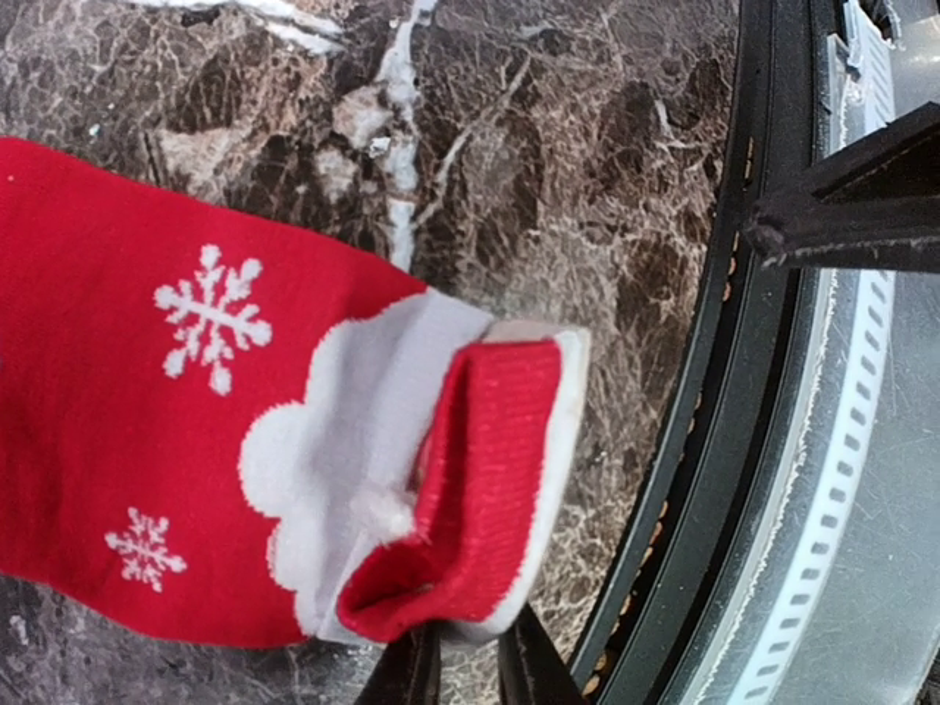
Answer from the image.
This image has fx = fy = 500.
To center on the sock @ (272, 444), the arm must translate left.
The gripper-frame move from the fingertips to the large snowflake @ (200, 315) is 0.049 m to the left, 0.060 m up and 0.015 m forward.
To bring the tool in line with the red fabric @ (106, 436), nudge it left.
Counting only the direction the gripper points, the sock @ (272, 444) is ahead of the jaw tips by 0.009 m.
